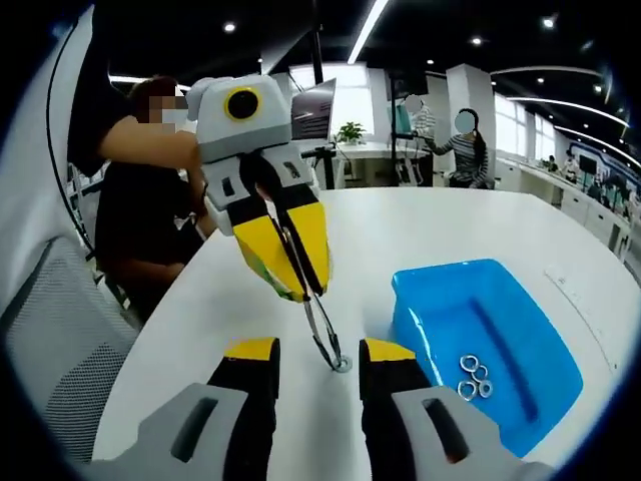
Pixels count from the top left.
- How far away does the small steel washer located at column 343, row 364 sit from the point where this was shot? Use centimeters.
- It's about 15.0cm away.
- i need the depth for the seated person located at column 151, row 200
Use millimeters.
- I'd say 524mm.
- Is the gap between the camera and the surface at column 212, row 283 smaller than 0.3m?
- Yep
